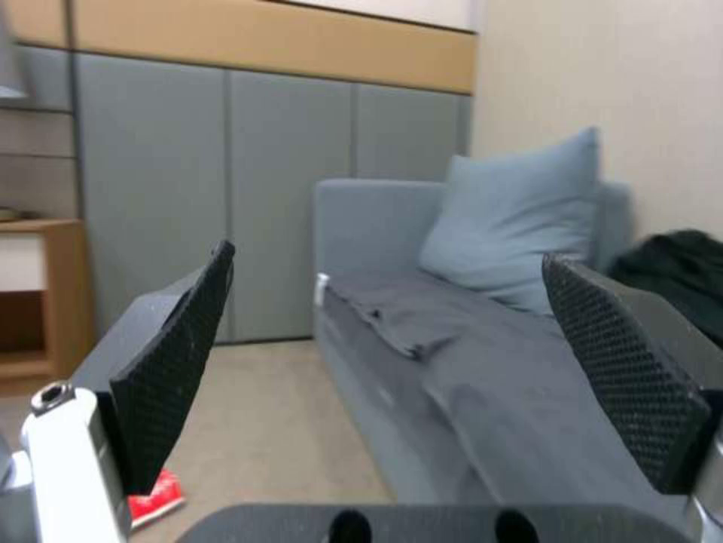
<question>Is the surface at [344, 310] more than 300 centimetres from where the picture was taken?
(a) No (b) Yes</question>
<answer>(a)</answer>
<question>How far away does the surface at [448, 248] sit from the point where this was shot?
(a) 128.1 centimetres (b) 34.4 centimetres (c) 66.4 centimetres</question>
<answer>(a)</answer>
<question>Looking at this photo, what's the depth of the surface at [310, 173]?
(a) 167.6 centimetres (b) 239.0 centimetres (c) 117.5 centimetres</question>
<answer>(a)</answer>
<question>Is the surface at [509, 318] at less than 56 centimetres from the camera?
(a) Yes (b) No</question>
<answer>(b)</answer>
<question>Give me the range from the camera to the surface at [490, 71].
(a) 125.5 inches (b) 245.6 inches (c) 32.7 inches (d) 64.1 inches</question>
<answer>(d)</answer>
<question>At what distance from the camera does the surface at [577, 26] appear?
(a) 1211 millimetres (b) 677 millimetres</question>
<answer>(a)</answer>
